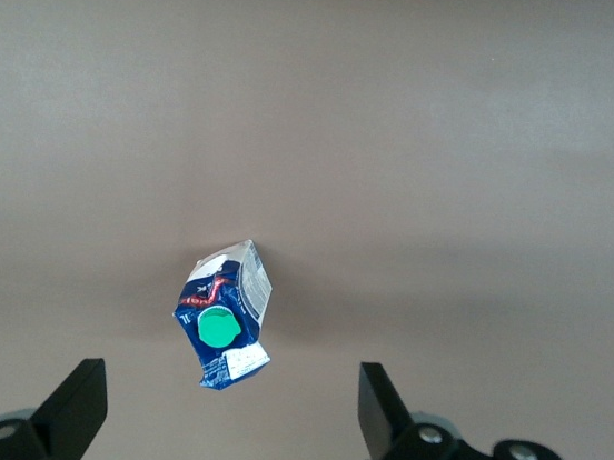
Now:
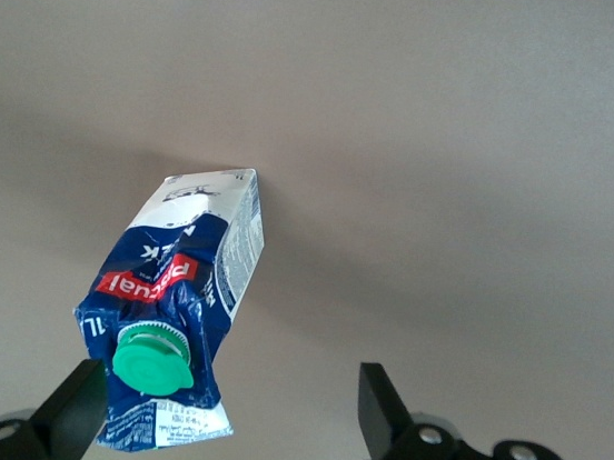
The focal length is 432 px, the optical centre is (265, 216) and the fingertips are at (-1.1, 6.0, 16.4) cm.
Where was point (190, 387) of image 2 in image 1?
[240, 332]
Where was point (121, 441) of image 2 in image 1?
[212, 381]
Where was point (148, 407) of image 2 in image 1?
[222, 360]
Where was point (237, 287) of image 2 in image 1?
[258, 307]
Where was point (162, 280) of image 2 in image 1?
[212, 293]
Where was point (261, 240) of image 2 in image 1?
[269, 284]
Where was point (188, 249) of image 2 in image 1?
[221, 275]
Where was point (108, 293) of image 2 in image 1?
[187, 304]
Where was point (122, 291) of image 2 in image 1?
[193, 303]
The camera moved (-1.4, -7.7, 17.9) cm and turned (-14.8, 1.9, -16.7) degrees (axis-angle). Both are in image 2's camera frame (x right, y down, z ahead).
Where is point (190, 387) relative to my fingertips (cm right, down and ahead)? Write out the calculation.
Same point in image 1: (240, 332)
Lens distortion: small
Corrected for the turn = (240, 332) rotated by (14.8, -1.9, 16.7) degrees = (211, 206)
Disparity in y = 206 - 387 = -181 px
Pixels from centre = 206 - 216 = -10 px
Depth = (focal length * move down - pixels from centre * move ahead) / disparity = (432 * (-7.7) - (-10) * 17.9) / (-181) = (-3326.4 - (-179)) / (-181) = -3147.4 / (-181) = 17.4 cm
Right of the camera = (x - centre x) * depth / focal length = (190 - 265) * 17.4 / 432 = -3.0 cm
Down from the camera = (y - centre y) * depth / focal length = (387 - 216) * 17.4 / 432 = 6.9 cm
Offset = (right, down, depth) - fingertips = (-3.0, 6.9, 17.4) - (-1.1, 6.0, 16.4) = (-1.9, 0.9, 1.0) cm
Is that point where the fingertips would close? maybe
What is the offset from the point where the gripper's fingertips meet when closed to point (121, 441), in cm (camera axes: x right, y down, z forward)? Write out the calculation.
Same point in image 1: (212, 381)
Lens distortion: small
Corrected for the turn = (212, 381) rotated by (14.8, -1.9, 16.7) degrees = (174, 242)
Disparity in y = 242 - 441 = -199 px
Pixels from centre = 242 - 216 = 26 px
Depth = (focal length * move down - pixels from centre * move ahead) / disparity = (432 * (-7.7) - 26 * 17.9) / (-199) = (-3326.4 - 465.4) / (-199) = -3791.8 / (-199) = 19.1 cm
Right of the camera ~ -6.4 cm
Down from the camera ~ 10.1 cm
Offset = (right, down, depth) - fingertips = (-6.4, 10.1, 19.1) - (-1.1, 6.0, 16.4) = (-5.3, 4.1, 2.7) cm
Is that point where the fingertips would close? no
